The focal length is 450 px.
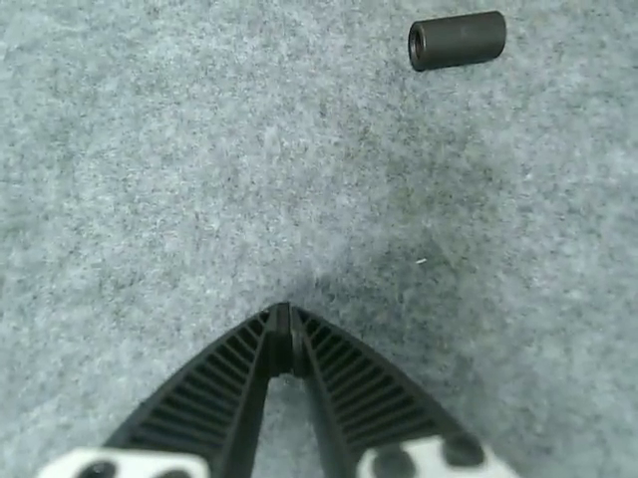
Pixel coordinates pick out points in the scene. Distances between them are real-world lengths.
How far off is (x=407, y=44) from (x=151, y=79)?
4.20 inches

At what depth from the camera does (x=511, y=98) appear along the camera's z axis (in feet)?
0.603

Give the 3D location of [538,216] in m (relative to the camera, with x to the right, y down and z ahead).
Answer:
(0.083, -0.009, 0.169)

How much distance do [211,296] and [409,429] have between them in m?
0.093

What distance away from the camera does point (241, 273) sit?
0.160 metres

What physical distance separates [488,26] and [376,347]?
131 millimetres

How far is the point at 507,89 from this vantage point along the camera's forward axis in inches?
7.29

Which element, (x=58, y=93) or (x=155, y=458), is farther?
(x=58, y=93)

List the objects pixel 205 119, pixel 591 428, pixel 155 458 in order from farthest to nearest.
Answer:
pixel 205 119 → pixel 591 428 → pixel 155 458

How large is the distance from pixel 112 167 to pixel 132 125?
0.019 meters

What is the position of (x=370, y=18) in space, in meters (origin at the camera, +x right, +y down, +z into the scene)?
(0.023, -0.095, 0.194)

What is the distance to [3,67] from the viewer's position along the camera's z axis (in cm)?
18.2

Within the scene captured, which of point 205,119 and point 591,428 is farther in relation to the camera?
point 205,119

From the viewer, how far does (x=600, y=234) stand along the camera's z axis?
0.168 metres

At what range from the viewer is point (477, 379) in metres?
0.152

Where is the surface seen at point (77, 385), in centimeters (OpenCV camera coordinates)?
(-7.8, 4.8, 14.7)

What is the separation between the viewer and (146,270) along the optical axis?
0.159m

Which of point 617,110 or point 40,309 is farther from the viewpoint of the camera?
point 617,110

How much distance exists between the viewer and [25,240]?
0.161 meters

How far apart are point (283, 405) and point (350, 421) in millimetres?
67

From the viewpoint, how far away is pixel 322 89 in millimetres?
183

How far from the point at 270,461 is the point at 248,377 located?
0.057 metres

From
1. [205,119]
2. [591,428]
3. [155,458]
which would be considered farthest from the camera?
[205,119]
